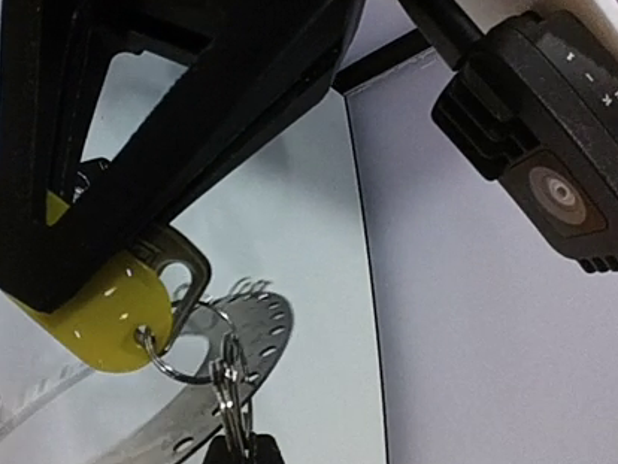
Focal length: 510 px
### How much distance lies between the yellow key seen at (100, 306) and the spot at (15, 21), point to point?
5.4 centimeters

### How much distance lies between the spot at (339, 215) and the spot at (21, 187), point to point?
66.1 centimeters

### How much distance lies between the spot at (467, 463) and the spot at (556, 349), point to point?
19.0 centimeters

### How much distance lies between the spot at (257, 279) and the spot at (484, 249), point to point?
34.3 centimeters

### From this vantage point, how far off is the spot at (467, 463)?
63.0 centimeters

